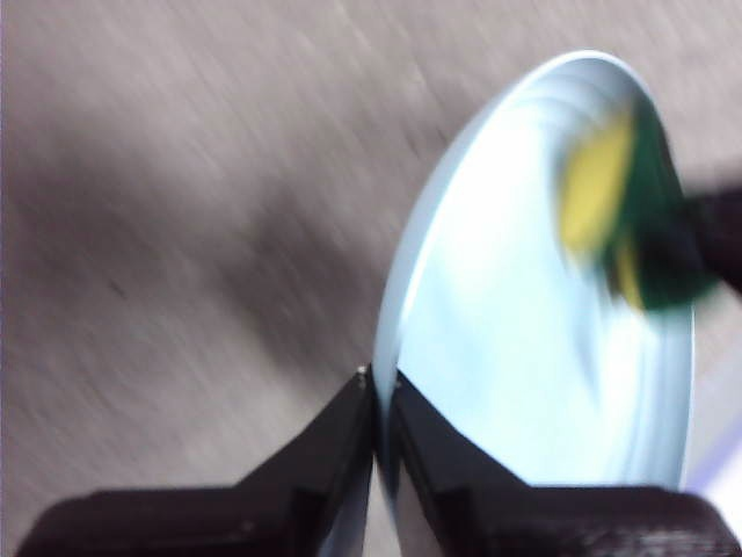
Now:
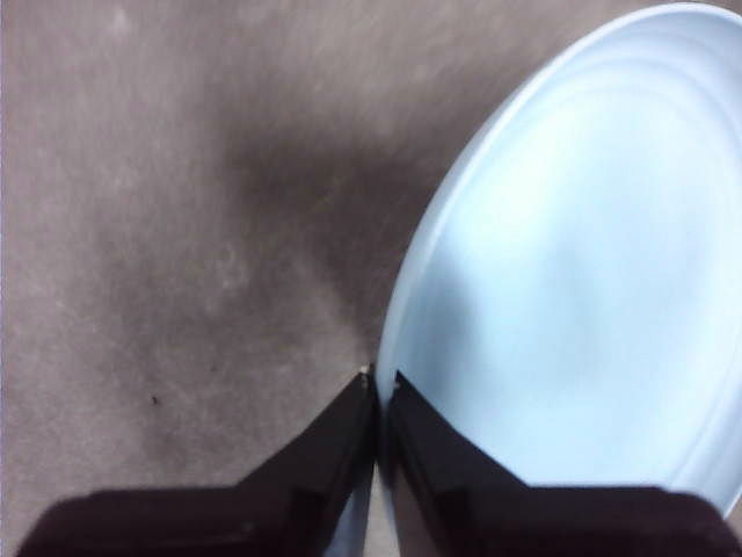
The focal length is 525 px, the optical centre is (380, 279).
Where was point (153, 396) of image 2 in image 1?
out of view
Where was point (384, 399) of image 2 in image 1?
on the gripper
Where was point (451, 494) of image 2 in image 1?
on the gripper
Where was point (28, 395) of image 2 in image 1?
out of view
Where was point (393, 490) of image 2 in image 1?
on the gripper
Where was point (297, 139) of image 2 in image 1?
out of view
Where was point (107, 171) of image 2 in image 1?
out of view
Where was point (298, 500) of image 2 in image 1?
on the gripper
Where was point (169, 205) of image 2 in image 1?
out of view
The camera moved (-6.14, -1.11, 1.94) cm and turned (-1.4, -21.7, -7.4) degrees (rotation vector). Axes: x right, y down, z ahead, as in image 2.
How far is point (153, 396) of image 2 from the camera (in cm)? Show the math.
Same point in image 1: out of view, so can't triangulate
Estimated depth ≈ 23.9 cm
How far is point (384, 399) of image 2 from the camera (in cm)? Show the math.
Same point in image 1: it moves with the camera, so can't triangulate
Estimated depth ≈ 11.4 cm
